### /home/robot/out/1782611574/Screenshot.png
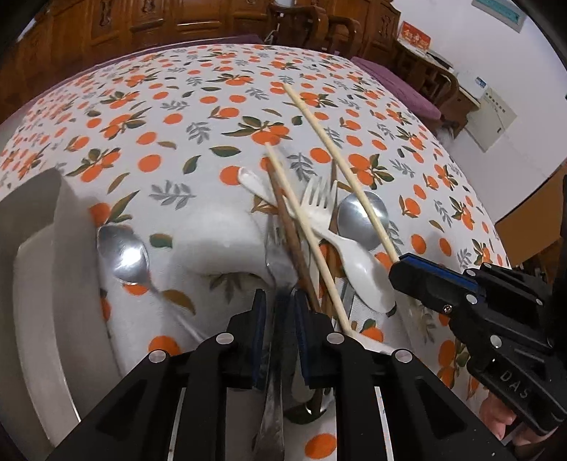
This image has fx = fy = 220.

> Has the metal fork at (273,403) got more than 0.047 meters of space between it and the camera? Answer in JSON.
{"value": true}
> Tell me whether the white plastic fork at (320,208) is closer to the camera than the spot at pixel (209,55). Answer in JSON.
{"value": true}
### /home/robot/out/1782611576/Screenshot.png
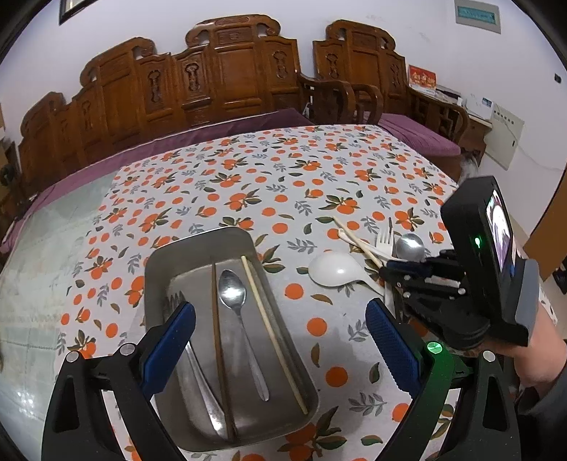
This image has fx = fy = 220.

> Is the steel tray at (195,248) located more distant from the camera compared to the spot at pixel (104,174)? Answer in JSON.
{"value": false}
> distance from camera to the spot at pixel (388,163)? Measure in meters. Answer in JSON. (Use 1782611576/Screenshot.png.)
{"value_m": 0.464}
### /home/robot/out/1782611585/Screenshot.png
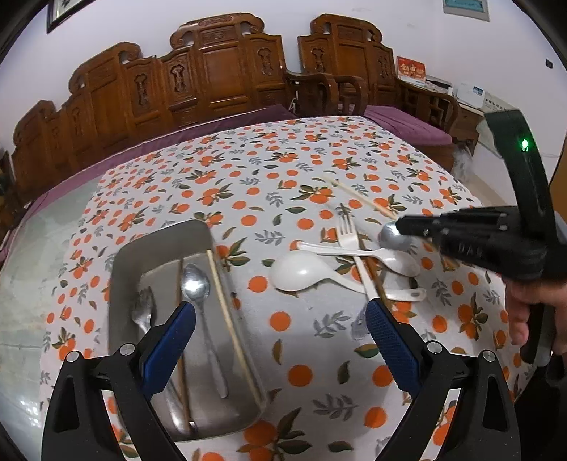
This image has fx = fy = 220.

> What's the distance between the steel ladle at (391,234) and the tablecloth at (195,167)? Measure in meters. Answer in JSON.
{"value_m": 0.385}
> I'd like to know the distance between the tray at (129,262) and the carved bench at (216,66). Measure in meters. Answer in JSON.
{"value_m": 1.189}
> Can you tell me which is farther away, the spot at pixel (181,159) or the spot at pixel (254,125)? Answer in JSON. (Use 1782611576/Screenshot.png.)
{"value": "spot at pixel (254,125)"}
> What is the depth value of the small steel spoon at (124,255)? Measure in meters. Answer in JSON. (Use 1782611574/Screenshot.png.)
{"value_m": 0.113}
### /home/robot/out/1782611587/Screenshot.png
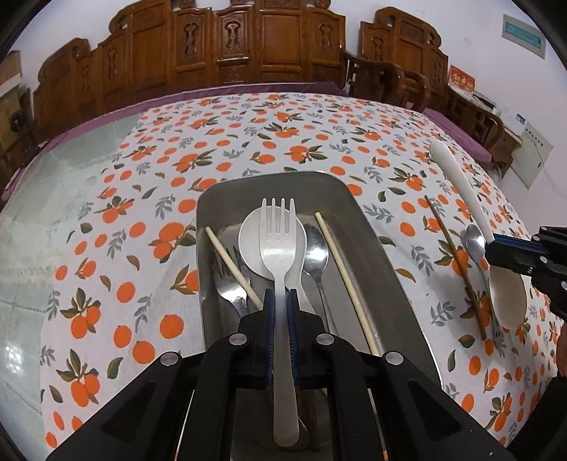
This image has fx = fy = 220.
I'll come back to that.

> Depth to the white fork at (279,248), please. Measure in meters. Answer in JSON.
{"value_m": 0.169}
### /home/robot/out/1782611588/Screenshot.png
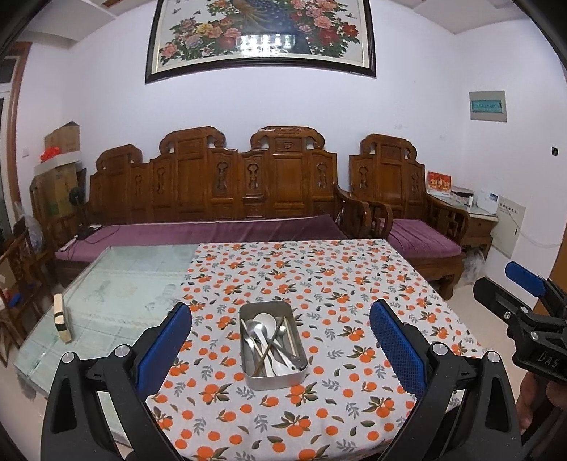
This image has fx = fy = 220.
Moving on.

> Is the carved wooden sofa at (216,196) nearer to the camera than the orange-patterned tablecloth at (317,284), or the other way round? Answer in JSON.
{"value": "orange-patterned tablecloth"}
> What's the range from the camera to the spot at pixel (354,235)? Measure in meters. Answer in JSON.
{"value_m": 1.175}
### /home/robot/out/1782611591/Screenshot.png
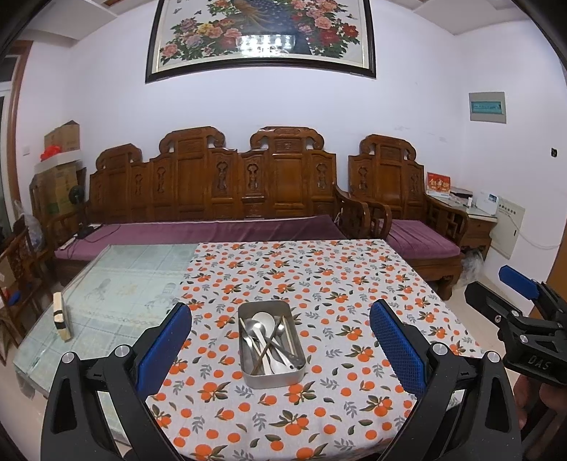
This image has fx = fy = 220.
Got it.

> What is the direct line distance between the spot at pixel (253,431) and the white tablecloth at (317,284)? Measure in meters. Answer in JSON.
{"value_m": 0.478}
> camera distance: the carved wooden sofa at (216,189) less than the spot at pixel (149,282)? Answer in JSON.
{"value": false}
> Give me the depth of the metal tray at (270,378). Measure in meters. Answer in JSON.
{"value_m": 0.333}
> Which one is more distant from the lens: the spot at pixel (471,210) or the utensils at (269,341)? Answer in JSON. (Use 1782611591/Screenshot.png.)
{"value": "spot at pixel (471,210)"}
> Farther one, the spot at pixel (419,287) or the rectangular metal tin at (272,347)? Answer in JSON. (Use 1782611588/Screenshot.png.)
{"value": "spot at pixel (419,287)"}
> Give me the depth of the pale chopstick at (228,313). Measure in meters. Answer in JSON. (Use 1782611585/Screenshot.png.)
{"value_m": 0.206}
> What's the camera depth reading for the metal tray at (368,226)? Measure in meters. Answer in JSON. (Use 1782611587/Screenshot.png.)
{"value_m": 0.155}
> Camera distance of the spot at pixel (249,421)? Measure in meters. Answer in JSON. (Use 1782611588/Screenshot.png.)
{"value_m": 0.277}
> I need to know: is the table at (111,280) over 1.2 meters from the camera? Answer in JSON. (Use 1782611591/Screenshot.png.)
{"value": false}
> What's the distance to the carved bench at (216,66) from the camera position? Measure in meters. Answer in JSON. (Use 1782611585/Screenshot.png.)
{"value_m": 0.933}
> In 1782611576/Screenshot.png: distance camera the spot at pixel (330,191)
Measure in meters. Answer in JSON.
{"value_m": 0.379}
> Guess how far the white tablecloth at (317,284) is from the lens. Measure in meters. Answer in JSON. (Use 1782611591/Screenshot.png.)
{"value_m": 0.676}
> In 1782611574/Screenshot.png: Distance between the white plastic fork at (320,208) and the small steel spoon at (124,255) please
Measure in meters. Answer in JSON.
{"value_m": 0.139}
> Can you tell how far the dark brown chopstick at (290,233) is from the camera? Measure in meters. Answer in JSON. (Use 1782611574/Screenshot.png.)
{"value_m": 0.146}
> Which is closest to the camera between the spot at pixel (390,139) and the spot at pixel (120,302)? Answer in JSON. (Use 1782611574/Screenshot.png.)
{"value": "spot at pixel (120,302)"}
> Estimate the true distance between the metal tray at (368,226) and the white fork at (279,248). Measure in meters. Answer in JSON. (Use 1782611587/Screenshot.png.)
{"value_m": 0.069}
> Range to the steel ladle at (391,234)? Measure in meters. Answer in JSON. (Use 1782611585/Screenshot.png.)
{"value_m": 0.244}
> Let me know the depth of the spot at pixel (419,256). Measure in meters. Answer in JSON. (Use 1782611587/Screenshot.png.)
{"value_m": 0.205}
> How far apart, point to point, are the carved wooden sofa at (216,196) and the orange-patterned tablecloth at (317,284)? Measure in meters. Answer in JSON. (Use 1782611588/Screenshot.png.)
{"value_m": 1.104}
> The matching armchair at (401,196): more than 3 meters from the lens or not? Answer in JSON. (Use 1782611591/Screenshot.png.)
{"value": false}
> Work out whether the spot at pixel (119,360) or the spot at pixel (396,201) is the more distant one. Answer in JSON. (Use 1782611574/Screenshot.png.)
{"value": "spot at pixel (396,201)"}
